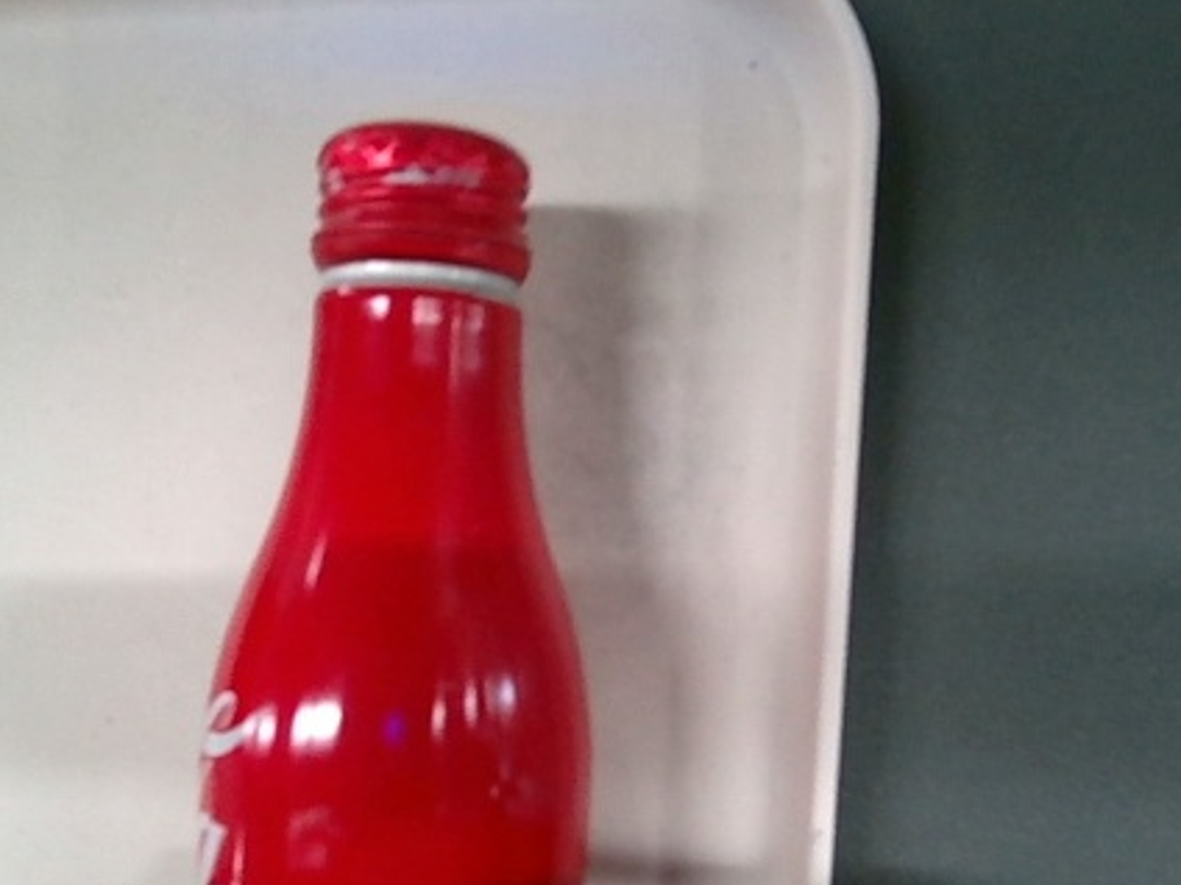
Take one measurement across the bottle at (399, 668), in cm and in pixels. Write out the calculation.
Actual size ≈ 4.9 cm
Opposite edges: (219, 666), (578, 671)
Apparent size = √((578 − 219)² + (671 − 666)²) = 359 px
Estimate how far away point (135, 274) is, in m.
0.192
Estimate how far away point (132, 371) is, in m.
0.192
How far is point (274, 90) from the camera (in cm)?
18.6
